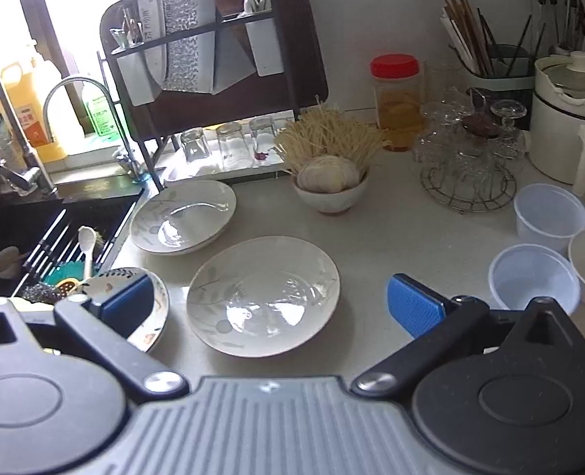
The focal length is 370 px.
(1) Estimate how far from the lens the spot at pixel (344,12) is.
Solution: Maybe 58 centimetres.
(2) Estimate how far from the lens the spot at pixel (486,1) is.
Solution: Maybe 53 centimetres.
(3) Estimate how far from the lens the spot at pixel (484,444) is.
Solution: Maybe 4 centimetres.
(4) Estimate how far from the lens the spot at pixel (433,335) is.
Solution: Maybe 8 centimetres.
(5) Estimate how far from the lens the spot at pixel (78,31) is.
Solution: Maybe 71 centimetres.
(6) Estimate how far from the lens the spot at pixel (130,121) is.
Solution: Maybe 56 centimetres.
